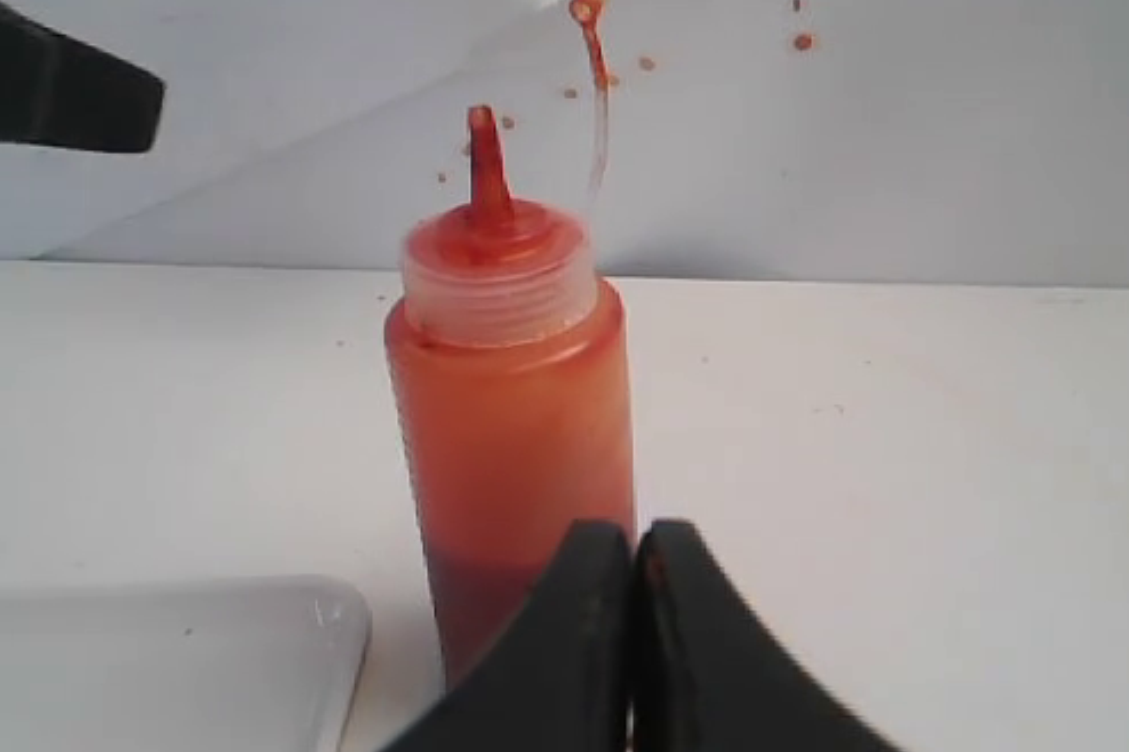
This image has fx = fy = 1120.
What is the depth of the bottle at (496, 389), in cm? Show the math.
True size ≈ 7.1 cm
Endpoints: (399, 407), (626, 366)
Apparent size = √((626 − 399)² + (407 − 366)²) = 231 px
Depth = focal length × true size / apparent size = 1120 × 7.1 / 231 = 34.4 cm
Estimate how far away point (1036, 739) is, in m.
0.395
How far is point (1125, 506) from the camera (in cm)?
51.1
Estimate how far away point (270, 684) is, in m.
0.423
